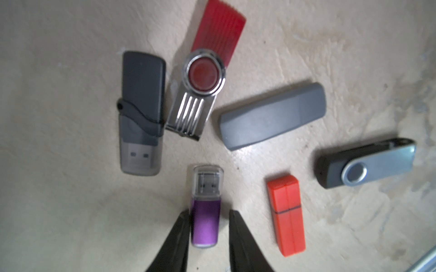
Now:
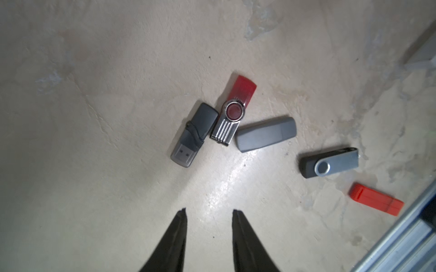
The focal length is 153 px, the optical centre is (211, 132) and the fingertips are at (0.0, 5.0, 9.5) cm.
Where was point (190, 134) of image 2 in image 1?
[132, 122]
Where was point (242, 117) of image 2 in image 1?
[222, 85]
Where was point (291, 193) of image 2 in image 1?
[311, 203]
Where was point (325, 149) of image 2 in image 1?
[367, 137]
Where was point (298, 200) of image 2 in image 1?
[320, 211]
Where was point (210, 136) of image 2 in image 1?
[166, 126]
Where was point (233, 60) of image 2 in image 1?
out of view
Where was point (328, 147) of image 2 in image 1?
[373, 131]
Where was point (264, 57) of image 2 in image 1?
out of view
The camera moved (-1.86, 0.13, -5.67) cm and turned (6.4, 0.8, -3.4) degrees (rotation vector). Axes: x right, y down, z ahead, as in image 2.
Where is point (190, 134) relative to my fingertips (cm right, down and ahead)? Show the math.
In image 1: (132, 122)
Lens distortion: small
Corrected for the turn = (132, 122) rotated by (-6.4, -0.8, 3.4) degrees = (130, 134)
Shift in x = 130 − 190 = -60 px
Pixels from centre = 130 − 211 = -81 px
Depth = (focal length × move right − pixels from centre × move ahead) ÷ shift = (153 × (-1.86) − (-81) × (-5.67)) ÷ (-60) = (-284.58 − 459.27) ÷ (-60) = -743.85 ÷ (-60) = 12.4 cm
Right of the camera = (x − centre x) × depth ÷ focal length = (190 − 211) × 12.4 ÷ 153 = -1.7 cm
Down from the camera = (y − centre y) × depth ÷ focal length = (134 − 132) × 12.4 ÷ 153 = 0.2 cm
From the fingertips = (right, down, depth) − fingertips = (-1.7, 0.2, 12.4) − (0.0, 5.0, 9.5) = (-1.7, -4.8, 2.9) cm
Would closing now pinch that exact spot? no
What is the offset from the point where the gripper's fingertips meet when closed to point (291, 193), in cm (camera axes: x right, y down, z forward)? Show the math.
In image 1: (311, 203)
Lens distortion: small
Corrected for the turn = (311, 203) rotated by (-6.4, -0.8, 3.4) degrees = (309, 230)
Shift in y = 230 − 193 = 37 px
Pixels from centre = 230 − 132 = 98 px
Depth = (focal length × move down − pixels from centre × move ahead) ÷ shift = (153 × 0.13 − 98 × (-5.67)) ÷ 37 = (19.89 − (-555.66)) ÷ 37 = 575.55 ÷ 37 = 15.6 cm
Right of the camera ≈ 8.2 cm
Down from the camera ≈ 5.9 cm
From the fingertips = (right, down, depth) − fingertips = (8.2, 5.9, 15.6) − (0.0, 5.0, 9.5) = (8.2, 0.9, 6.1) cm
Would closing now pinch that exact spot? no
